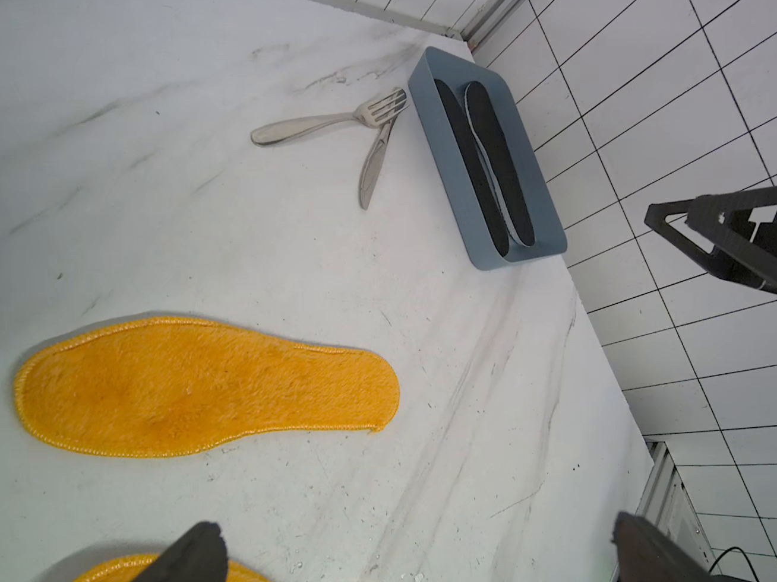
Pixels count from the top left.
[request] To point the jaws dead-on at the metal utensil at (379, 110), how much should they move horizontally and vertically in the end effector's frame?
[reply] 3.1 centimeters left / 7.2 centimeters up.
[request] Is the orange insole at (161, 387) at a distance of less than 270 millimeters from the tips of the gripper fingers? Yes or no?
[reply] Yes.
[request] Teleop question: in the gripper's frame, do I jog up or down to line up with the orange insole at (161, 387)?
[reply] Down.
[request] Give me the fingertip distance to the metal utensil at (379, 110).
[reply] approx 43.6 centimeters
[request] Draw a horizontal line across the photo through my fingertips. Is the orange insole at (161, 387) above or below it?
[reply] Above.
